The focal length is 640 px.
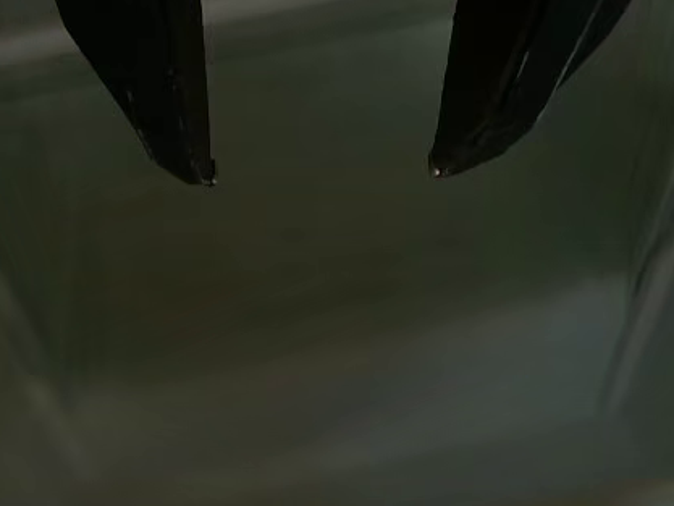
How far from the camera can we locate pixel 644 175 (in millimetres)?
442

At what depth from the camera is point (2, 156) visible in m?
0.325

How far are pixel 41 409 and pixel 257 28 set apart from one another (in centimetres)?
27.7

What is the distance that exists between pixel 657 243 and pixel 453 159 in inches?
16.07

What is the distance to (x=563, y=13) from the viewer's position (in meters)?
0.071

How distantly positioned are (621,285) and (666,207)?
7.8 cm

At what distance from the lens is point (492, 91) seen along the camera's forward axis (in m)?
0.083

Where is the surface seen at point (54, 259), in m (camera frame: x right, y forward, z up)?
(-0.174, 0.382, -0.004)

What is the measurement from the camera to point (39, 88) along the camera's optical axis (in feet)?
0.994

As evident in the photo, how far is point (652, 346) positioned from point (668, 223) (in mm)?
92

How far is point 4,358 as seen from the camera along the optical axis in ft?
1.198

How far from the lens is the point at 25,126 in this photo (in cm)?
31.8

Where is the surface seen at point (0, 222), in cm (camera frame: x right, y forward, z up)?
(-19.3, 35.2, 1.8)

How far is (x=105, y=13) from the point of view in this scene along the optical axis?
0.221 ft

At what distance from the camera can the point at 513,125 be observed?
0.288ft

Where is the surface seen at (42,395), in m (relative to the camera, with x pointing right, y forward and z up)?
(-0.195, 0.409, -0.095)

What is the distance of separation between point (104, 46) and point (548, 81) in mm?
53
